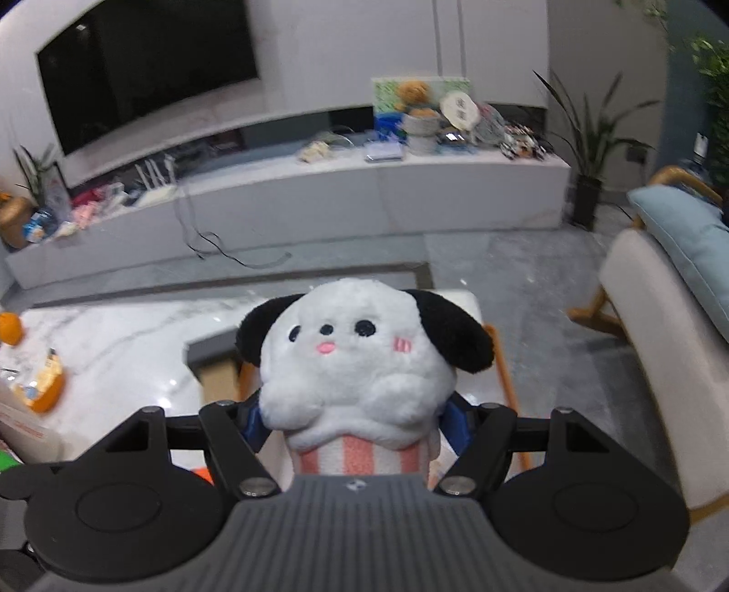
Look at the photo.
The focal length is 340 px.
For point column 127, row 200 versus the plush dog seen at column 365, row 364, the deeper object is point column 127, row 200.
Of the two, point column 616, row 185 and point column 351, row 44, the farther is point column 616, row 185.
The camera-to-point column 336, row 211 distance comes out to 49.8 in.
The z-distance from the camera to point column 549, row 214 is 46.7 in.
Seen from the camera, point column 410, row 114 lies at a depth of 43.5 in.
